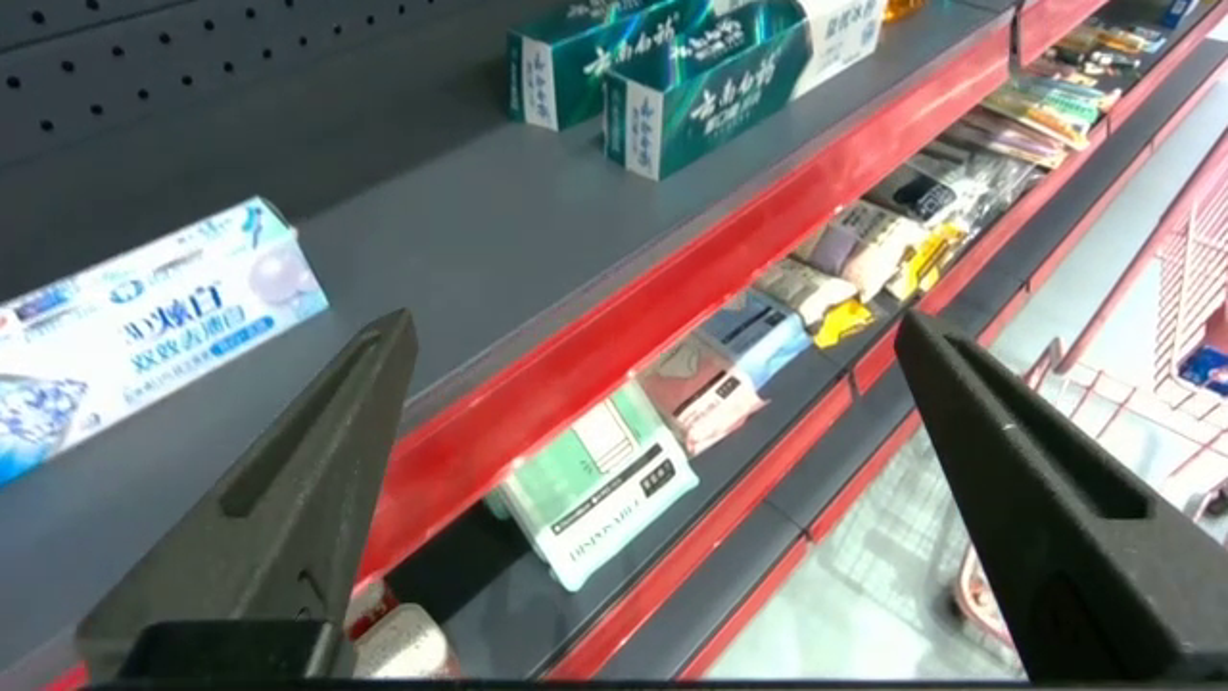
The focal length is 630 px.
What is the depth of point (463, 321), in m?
0.26
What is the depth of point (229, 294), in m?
0.24
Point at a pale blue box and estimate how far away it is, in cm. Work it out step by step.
Position in the image: (154, 329)
Edges: (98, 266), (168, 393)
Apparent size = √((168 - 98)² + (393 - 266)²) = 145 px
Physical size ≈ 5.2 cm
Depth = focal length × physical size / apparent size = 630 × 5.2 / 145 = 22.6 cm
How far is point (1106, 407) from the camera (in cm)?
134.1
